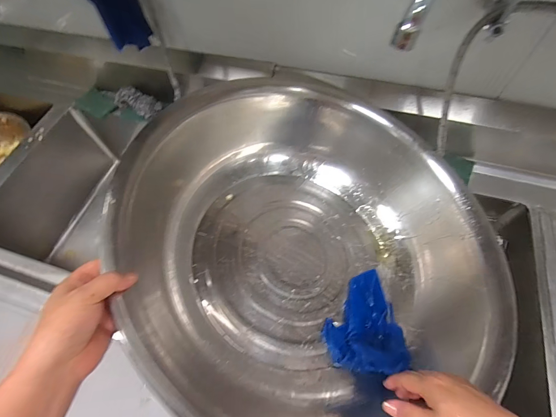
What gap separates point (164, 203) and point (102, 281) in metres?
0.186

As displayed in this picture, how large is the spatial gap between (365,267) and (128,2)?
0.686 metres

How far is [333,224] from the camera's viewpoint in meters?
0.631

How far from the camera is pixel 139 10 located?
56.7cm

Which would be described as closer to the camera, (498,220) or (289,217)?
(289,217)

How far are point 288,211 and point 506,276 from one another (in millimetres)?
386

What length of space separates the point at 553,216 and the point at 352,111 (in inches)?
17.83

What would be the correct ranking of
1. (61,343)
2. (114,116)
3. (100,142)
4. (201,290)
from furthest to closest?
(100,142)
(114,116)
(201,290)
(61,343)

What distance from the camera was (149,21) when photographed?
58.6 centimetres

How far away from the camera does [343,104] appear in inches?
23.80

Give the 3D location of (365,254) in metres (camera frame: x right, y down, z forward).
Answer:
(0.182, 0.096, 0.613)

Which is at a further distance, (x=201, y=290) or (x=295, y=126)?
(x=295, y=126)

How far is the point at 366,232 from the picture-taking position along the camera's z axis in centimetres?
64.9

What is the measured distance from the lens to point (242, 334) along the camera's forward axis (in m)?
0.470

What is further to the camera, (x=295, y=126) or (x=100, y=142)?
(x=100, y=142)

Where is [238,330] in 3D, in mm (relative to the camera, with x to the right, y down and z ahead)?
(-64, 196, 471)

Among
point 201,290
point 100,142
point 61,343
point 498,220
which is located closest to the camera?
point 61,343

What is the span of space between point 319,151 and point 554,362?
0.542m

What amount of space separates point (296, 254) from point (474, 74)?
49.8 centimetres

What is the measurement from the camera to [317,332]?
0.504 m

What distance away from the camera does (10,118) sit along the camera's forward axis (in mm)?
981

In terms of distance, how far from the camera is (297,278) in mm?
551

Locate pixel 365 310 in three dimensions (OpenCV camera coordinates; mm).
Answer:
(162, 189, 541)
